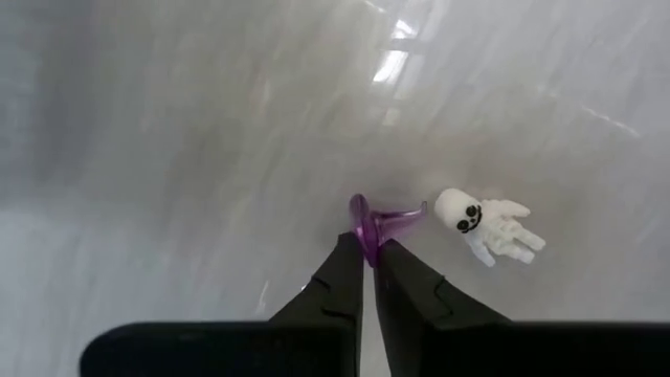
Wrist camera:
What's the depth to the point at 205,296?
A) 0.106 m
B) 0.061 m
A
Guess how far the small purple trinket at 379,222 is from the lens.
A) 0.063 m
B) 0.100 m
B
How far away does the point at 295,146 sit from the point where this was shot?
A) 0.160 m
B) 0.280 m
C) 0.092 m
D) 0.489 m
C
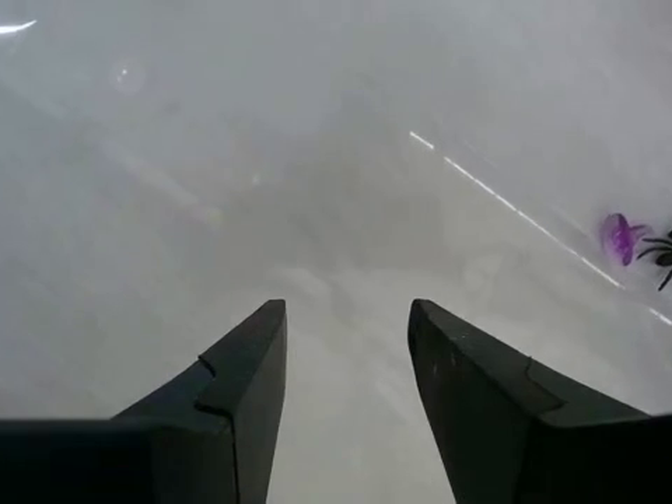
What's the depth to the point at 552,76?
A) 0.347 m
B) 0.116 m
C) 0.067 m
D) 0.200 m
D
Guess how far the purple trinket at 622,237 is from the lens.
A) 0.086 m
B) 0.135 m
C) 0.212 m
C
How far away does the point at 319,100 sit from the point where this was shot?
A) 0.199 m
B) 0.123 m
A
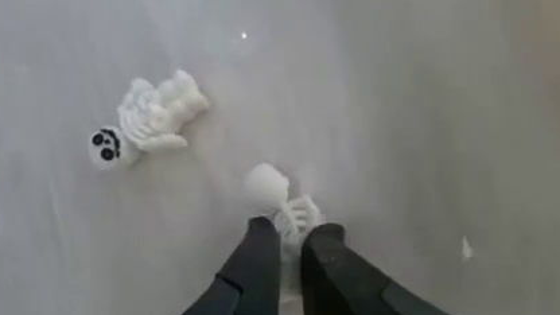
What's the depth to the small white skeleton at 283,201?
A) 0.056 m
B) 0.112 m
B
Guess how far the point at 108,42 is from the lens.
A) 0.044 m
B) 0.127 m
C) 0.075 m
B
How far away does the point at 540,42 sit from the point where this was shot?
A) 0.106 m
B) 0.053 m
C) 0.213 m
A
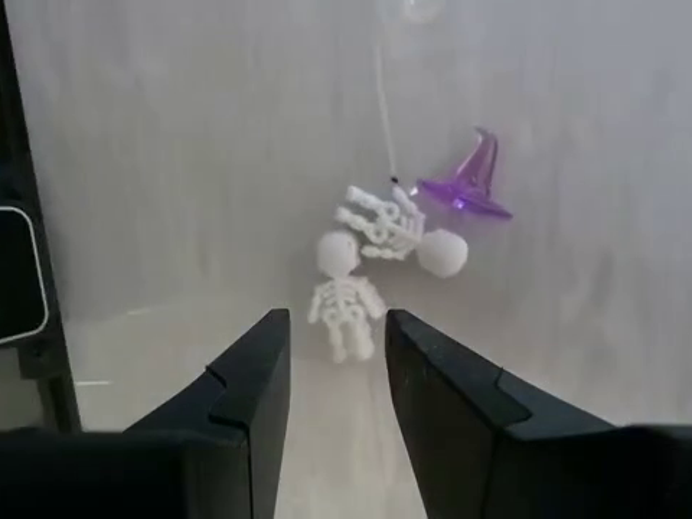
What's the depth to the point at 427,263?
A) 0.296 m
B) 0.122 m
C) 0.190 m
B
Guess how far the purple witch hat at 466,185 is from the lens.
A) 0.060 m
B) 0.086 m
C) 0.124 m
C
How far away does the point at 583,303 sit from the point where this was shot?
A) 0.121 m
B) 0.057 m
A
